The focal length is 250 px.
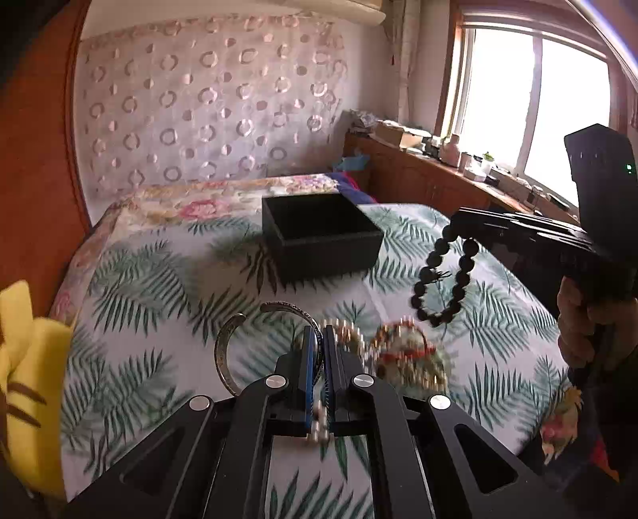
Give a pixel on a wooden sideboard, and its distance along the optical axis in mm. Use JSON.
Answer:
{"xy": [438, 179], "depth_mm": 1378}

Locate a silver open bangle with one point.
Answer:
(225, 355)

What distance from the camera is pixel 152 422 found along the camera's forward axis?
139 millimetres

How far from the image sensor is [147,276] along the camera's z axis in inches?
10.49

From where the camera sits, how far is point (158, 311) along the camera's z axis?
22.8cm

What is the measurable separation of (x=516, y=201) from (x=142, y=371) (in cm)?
176.6

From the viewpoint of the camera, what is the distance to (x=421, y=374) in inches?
7.80

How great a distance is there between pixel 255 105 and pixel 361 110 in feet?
3.367

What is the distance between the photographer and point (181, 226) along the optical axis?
0.365m

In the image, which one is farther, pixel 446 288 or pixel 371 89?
pixel 371 89

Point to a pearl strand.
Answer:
(321,423)

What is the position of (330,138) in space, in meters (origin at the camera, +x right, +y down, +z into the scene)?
(0.113, -1.255, 2.076)

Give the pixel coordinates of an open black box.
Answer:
(319,236)

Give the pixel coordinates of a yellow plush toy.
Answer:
(24, 383)

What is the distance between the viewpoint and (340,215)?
14.82 inches

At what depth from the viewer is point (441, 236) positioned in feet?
1.420

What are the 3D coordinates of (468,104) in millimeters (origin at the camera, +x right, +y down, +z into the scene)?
(1262, -1409, 1419)

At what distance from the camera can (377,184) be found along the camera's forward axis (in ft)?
6.285

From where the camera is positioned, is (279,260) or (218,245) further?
(218,245)

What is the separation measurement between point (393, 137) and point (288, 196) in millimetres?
1715

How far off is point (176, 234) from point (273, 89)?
1.922 meters

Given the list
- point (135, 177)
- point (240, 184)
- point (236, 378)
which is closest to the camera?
point (236, 378)
